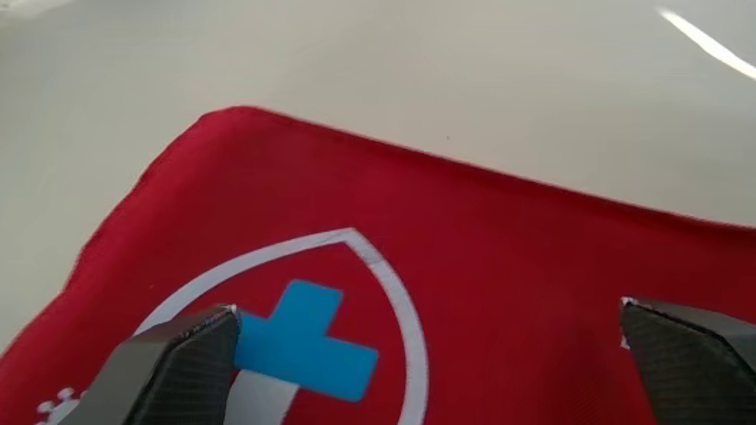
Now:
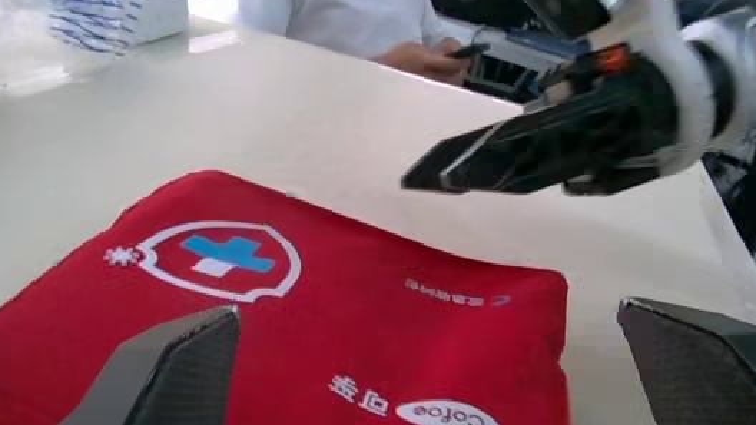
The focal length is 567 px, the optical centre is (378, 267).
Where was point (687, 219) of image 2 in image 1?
out of view
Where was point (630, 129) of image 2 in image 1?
out of view
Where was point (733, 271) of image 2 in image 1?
out of view
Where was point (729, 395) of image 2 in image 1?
on the gripper
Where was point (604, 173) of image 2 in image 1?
out of view
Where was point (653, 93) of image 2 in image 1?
out of view
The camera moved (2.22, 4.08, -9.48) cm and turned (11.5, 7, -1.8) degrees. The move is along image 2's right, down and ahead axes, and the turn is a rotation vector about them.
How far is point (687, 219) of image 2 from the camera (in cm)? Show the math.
Same point in image 1: out of view, so can't triangulate
Depth ≈ 46.3 cm
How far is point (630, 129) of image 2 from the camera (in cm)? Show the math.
Same point in image 1: out of view, so can't triangulate
Depth ≈ 24.3 cm
